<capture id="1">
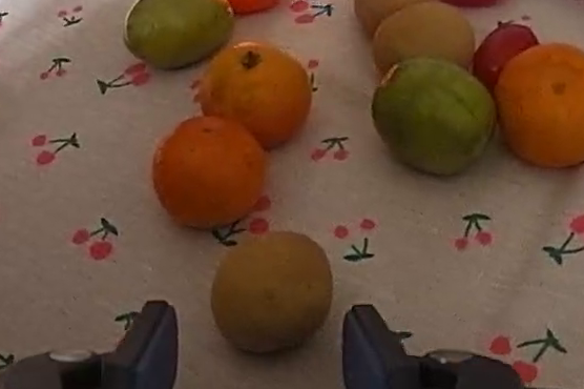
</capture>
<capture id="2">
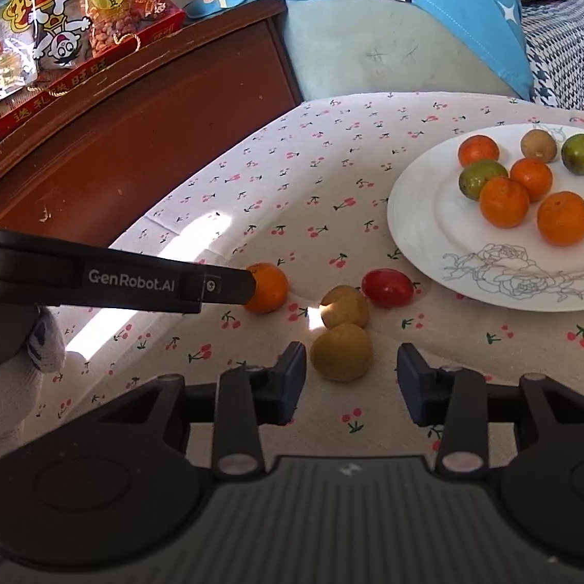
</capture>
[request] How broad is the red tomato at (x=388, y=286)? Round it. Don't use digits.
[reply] Three centimetres
